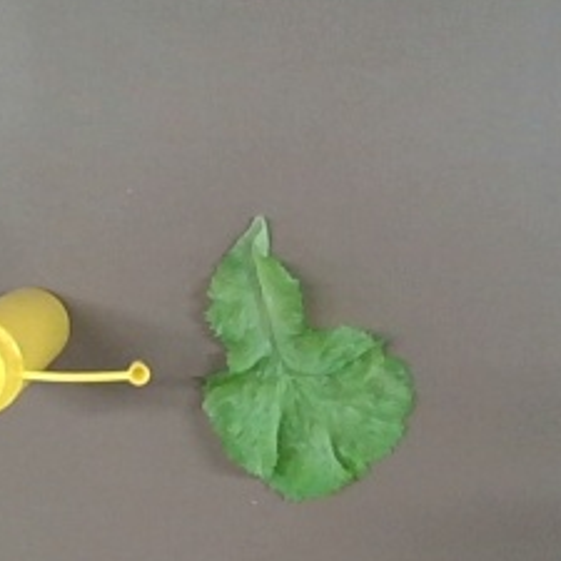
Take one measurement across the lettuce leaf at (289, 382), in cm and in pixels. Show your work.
True span ≈ 14.2 cm
Endpoints: (209, 299), (370, 466)
Span in pixels = √((370 - 209)² + (466 - 299)²) = 232 px
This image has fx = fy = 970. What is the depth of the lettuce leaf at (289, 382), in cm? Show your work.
Depth = focal length · true span / span in pixels = 970 · 14.2 / 232 = 59.4 cm
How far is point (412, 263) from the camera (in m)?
0.574
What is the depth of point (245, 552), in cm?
61.2
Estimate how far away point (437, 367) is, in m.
0.587
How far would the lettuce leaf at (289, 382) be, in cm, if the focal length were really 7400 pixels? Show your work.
Depth = focal length · true span / span in pixels = 7400 · 14.2 / 232 = 452.9 cm
